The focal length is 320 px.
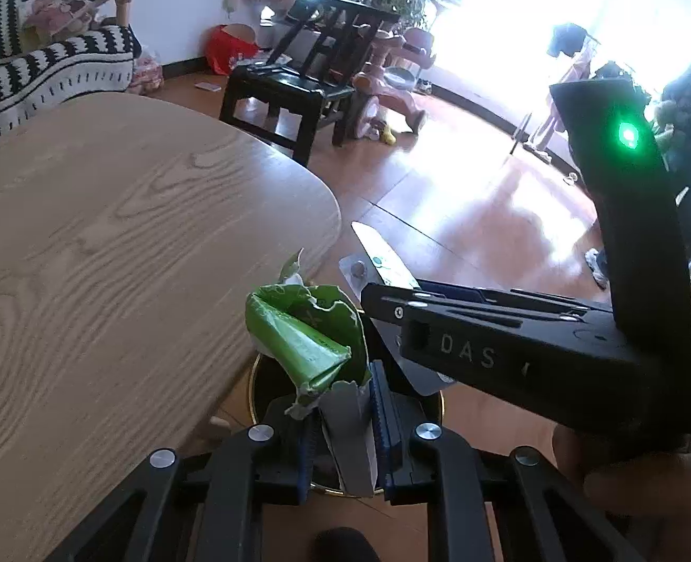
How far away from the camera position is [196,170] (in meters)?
0.254

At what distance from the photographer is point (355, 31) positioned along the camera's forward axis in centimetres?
103.5

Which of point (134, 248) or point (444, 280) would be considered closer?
point (134, 248)

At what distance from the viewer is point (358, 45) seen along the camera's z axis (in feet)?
3.393

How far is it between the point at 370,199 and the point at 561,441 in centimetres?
105.4

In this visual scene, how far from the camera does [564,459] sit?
89 millimetres

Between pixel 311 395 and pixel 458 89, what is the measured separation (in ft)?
11.242

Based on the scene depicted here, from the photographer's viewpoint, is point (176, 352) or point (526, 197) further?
point (526, 197)

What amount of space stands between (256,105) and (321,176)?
71.8 centimetres

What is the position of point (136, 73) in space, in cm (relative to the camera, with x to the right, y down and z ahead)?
(-105.5, -107.0, 114.2)

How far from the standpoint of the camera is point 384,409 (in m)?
0.086

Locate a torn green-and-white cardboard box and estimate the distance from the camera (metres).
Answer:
(305, 339), 0.095 metres

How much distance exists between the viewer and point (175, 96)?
1333 mm

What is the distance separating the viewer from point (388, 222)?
1.033m

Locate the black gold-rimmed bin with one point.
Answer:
(260,371)

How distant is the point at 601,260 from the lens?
141.2 centimetres

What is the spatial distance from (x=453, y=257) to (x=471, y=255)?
9.7 centimetres

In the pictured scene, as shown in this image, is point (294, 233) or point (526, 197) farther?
point (526, 197)

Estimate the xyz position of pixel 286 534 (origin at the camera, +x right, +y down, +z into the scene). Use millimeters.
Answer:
(-98, 428, 418)
